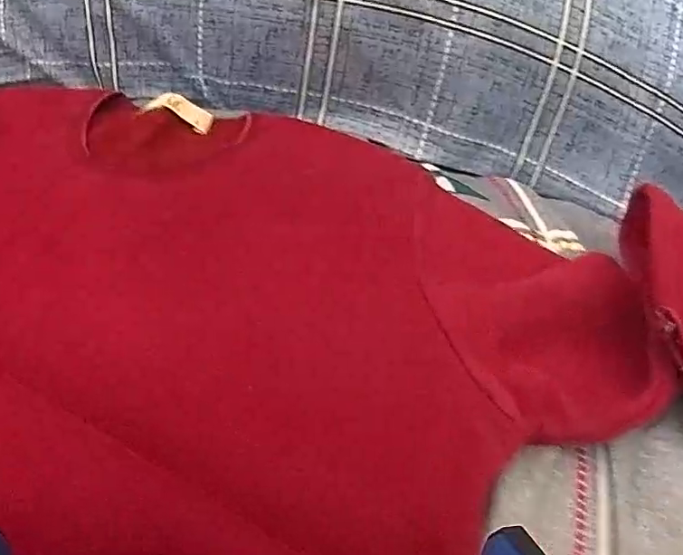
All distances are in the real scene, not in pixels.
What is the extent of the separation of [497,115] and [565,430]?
0.766ft

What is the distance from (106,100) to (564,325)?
0.287 metres

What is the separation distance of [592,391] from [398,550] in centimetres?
10.7

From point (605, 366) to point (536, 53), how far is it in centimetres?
22.0

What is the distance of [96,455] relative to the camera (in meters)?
0.147

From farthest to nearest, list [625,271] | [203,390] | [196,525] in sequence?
[625,271]
[203,390]
[196,525]

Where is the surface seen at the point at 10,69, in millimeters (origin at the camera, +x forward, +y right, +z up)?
(323, -222, 156)

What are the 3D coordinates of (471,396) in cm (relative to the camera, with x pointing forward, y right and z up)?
(19.3, 4.7, -4.1)

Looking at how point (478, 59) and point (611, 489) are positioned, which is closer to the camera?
point (611, 489)

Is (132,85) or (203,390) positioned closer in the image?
(203,390)

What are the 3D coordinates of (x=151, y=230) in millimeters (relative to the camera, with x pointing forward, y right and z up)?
(230, -81, 21)

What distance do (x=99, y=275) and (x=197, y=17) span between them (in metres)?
0.219

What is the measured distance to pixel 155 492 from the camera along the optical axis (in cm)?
14.3

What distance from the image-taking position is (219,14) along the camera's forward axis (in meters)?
0.336

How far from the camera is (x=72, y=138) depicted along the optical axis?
0.274 meters

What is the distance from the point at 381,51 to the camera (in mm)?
345

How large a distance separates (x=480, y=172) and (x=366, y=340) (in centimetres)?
21.8

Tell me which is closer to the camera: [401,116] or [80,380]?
[80,380]

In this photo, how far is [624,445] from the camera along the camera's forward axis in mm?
212

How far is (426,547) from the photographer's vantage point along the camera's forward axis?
156 mm

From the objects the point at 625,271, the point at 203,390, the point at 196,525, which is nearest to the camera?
the point at 196,525

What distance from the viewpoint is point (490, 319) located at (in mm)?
224

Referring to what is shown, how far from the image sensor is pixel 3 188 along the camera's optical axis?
0.234 m
